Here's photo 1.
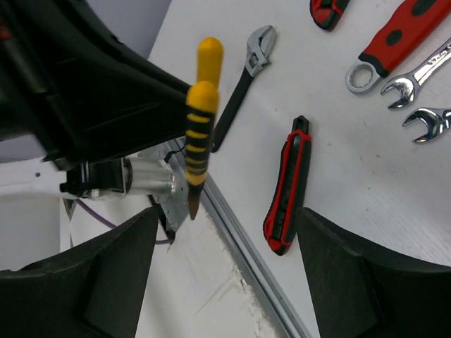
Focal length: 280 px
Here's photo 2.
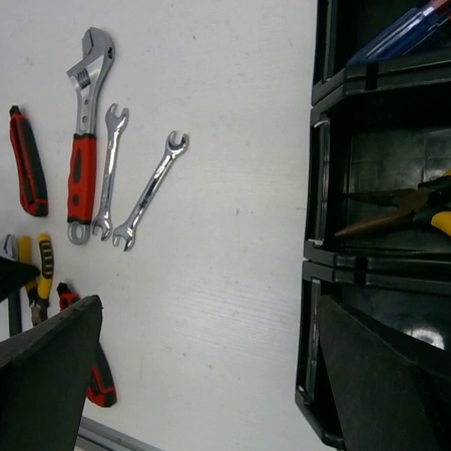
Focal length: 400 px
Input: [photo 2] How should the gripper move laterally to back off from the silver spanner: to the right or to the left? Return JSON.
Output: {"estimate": "right"}
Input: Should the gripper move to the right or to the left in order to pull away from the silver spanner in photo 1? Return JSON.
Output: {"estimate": "left"}
